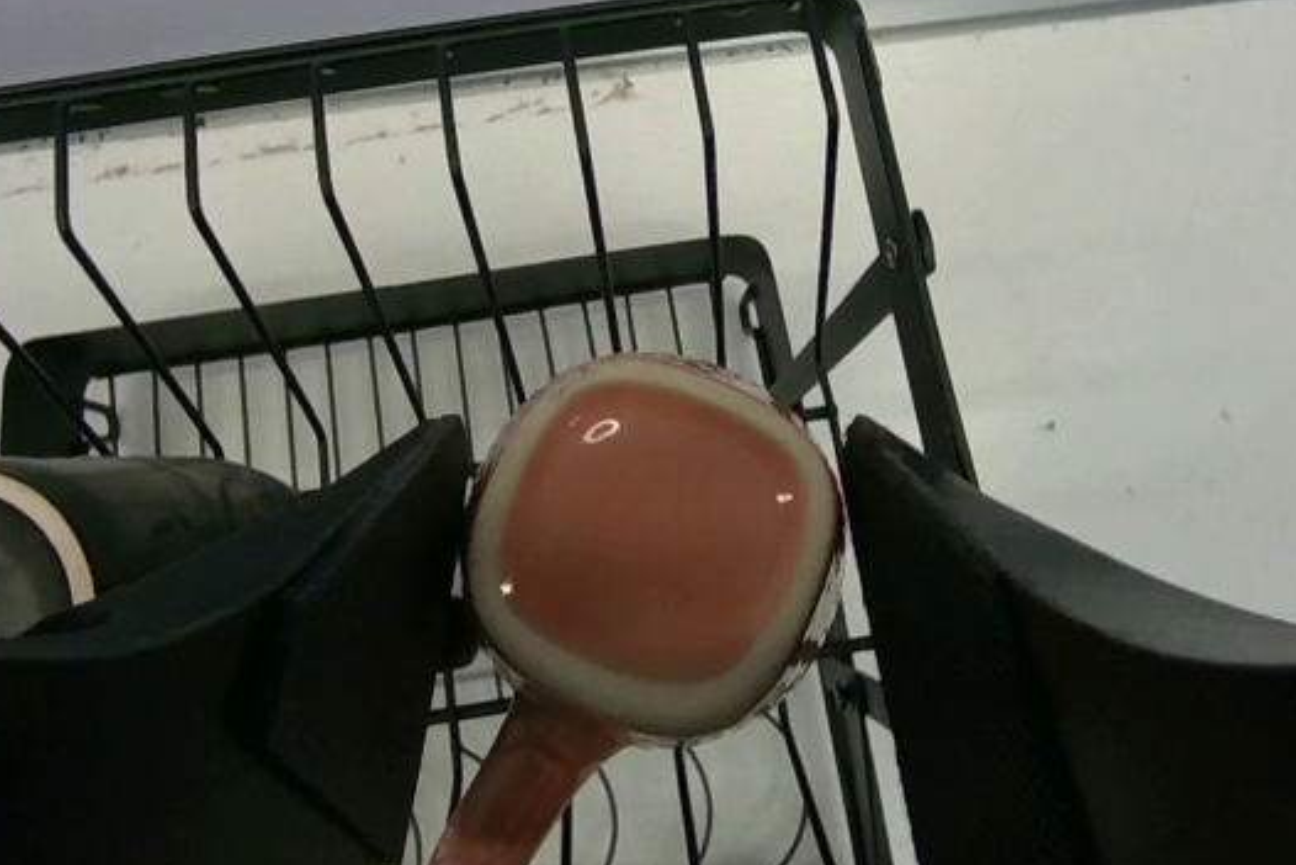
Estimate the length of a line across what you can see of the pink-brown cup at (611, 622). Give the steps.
Actual size ≈ 4.2 cm
Opposite edges: (473, 607), (814, 645)
Apparent size = sqrt((814 - 473)^2 + (645 - 607)^2) = 343 px
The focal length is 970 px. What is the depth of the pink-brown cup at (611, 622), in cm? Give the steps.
Distance = focal length * actual size / apparent size = 970 * 4.2 / 343 = 11.9 cm
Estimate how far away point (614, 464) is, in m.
0.122
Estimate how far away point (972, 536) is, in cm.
9.7
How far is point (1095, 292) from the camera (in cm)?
42.9
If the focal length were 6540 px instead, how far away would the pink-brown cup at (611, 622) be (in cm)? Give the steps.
Distance = focal length * actual size / apparent size = 6540 * 4.2 / 343 = 80.1 cm
